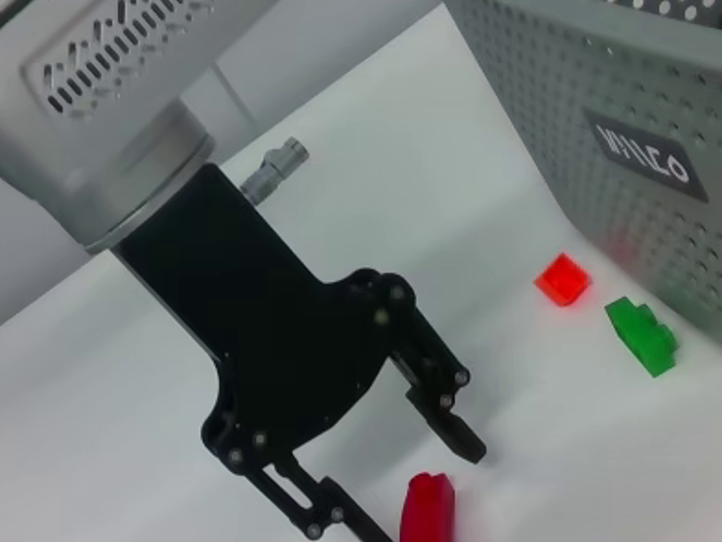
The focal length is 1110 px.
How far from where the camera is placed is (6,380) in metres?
0.700

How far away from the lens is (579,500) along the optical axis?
0.391 metres

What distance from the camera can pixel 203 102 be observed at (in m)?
0.788

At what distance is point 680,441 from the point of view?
1.270 feet

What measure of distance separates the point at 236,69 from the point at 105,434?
0.307 meters

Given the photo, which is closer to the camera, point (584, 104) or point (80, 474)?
point (584, 104)

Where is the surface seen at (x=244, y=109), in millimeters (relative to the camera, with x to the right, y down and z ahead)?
(-84, -116, 798)

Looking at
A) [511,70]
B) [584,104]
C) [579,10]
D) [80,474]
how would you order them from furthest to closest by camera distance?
[80,474]
[511,70]
[584,104]
[579,10]

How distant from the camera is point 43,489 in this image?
1.902 feet

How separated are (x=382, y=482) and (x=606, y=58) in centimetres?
20.7

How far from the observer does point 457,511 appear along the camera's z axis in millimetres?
416

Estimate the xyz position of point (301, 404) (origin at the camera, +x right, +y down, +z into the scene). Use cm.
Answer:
(-2.0, 4.4, 37.0)

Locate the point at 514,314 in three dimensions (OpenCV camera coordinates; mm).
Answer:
(66, 19, 485)

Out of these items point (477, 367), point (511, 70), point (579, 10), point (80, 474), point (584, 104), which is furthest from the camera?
point (80, 474)

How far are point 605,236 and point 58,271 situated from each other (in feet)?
1.568

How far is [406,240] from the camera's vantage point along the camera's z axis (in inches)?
22.62

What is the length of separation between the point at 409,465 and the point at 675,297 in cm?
12.3

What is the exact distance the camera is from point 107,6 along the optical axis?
29.1 centimetres

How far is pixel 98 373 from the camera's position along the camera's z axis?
25.29 inches

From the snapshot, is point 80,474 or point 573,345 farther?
point 80,474

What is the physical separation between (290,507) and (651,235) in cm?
15.5

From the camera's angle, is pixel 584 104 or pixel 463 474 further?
pixel 463 474

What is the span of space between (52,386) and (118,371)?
5.6cm
